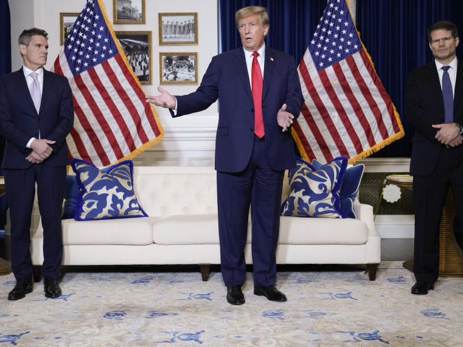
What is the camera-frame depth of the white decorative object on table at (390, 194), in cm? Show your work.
Edge pixels: (381, 193), (401, 193)
True size across the line of sight ≈ 20.3 cm
Size in pixels = 401 - 381 = 20 px
Focal length ≈ 500 px
Distance from the camera = focal length · true size / size in pixels = 500 · 20.3 / 20 = 507.5 cm
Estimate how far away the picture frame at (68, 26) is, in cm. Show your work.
Edge pixels: (62, 12), (62, 45)
True size across the line of sight ≈ 32.9 cm
Size in pixels = 45 - 12 = 33 px
Distance from the camera = focal length · true size / size in pixels = 500 · 32.9 / 33 = 498.5 cm
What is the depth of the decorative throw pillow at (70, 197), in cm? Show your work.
Edge pixels: (74, 175), (68, 219)
True size across the line of sight ≈ 31.6 cm
Size in pixels = √((74 - 68)² + (219 - 175)²) = 44 px
Distance from the camera = focal length · true size / size in pixels = 500 · 31.6 / 44 = 359.1 cm
